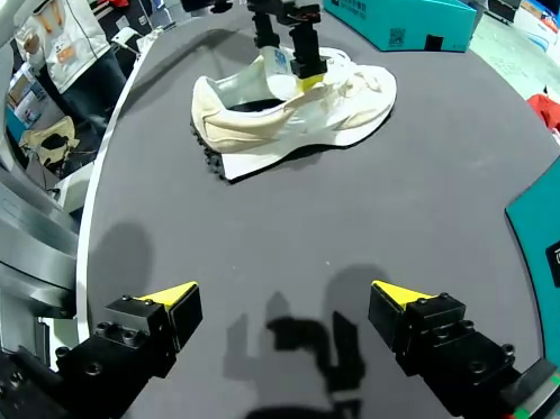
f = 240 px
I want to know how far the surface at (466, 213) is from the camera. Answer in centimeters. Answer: 23 cm.
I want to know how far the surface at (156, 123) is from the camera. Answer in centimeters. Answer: 39 cm.
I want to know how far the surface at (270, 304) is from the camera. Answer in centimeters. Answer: 23 cm.
